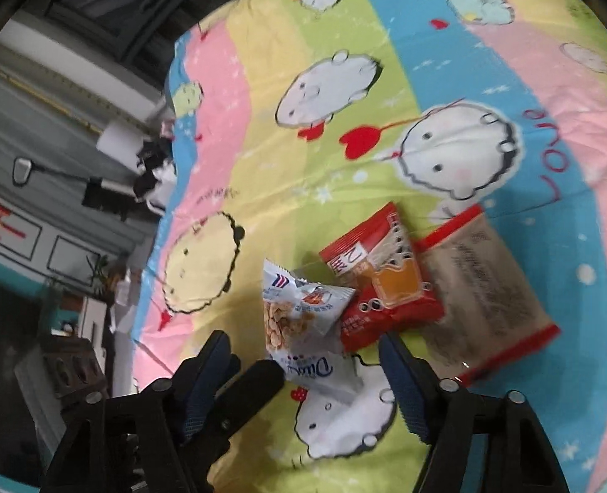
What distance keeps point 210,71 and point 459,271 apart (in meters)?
0.51

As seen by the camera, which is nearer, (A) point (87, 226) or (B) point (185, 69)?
(B) point (185, 69)

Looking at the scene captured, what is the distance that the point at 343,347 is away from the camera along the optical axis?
138mm

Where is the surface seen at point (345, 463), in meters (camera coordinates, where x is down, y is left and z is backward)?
(0.133, -0.026, -0.114)

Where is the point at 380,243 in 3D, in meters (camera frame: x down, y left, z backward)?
(-0.002, -0.045, -0.147)

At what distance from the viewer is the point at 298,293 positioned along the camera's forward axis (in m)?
0.14

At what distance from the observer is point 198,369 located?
77 mm

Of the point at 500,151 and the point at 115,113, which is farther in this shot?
the point at 115,113

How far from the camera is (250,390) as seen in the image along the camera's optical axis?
0.10 m

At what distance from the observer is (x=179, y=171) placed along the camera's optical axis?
1.411ft

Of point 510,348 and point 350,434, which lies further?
point 350,434

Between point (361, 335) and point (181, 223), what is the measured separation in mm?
315

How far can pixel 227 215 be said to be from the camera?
28.9cm

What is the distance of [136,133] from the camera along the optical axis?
80.5cm

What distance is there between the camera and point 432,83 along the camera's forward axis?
0.20 meters

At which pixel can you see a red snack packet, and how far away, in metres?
(383, 282), 0.130 metres

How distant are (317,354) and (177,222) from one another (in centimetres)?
31.9

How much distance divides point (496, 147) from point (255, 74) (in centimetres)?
38.5
